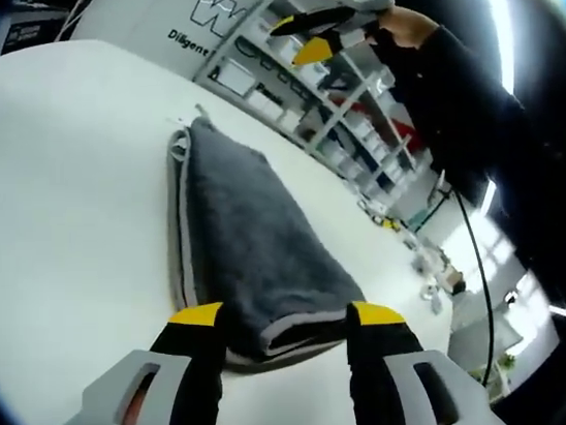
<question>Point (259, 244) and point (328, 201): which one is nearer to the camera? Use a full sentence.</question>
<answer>When point (259, 244) and point (328, 201) are compared by distance to the camera, the closer is point (259, 244).</answer>
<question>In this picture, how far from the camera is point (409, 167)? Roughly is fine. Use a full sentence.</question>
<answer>Point (409, 167) sits 4.47 m from the camera.</answer>
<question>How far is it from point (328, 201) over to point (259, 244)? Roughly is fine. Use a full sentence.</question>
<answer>Point (259, 244) lies at a distance from point (328, 201) of about 0.52 m.</answer>
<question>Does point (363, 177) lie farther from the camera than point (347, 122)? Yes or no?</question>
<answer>Yes</answer>
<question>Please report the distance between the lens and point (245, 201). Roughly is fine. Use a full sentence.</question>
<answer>The distance between the lens and point (245, 201) is 0.23 m.</answer>
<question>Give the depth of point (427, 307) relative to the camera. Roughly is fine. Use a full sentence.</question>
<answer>From the viewpoint of this photo, point (427, 307) is 0.55 m away.</answer>
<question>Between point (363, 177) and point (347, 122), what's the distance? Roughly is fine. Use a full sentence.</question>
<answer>The actual distance between point (363, 177) and point (347, 122) is close to 1.41 m.</answer>
